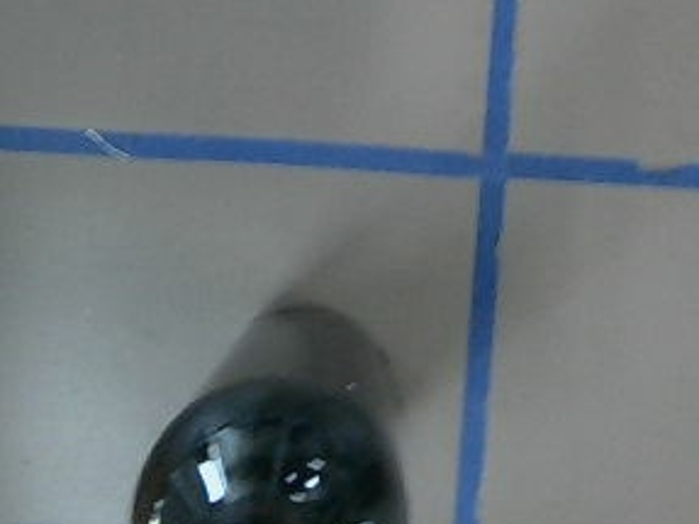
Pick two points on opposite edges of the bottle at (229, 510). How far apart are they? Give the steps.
True size ≈ 7.0 cm
Edge pixels: (132, 510), (405, 510)
Apparent size = 405 − 132 = 273 px
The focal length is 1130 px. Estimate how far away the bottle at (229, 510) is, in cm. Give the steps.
Distance = focal length × true size / apparent size = 1130 × 7.0 / 273 = 29.0 cm
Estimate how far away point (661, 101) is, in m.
0.433
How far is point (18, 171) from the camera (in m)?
0.450
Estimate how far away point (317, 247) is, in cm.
44.2
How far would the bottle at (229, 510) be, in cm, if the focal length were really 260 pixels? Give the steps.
Distance = focal length × true size / apparent size = 260 × 7.0 / 273 = 6.7 cm
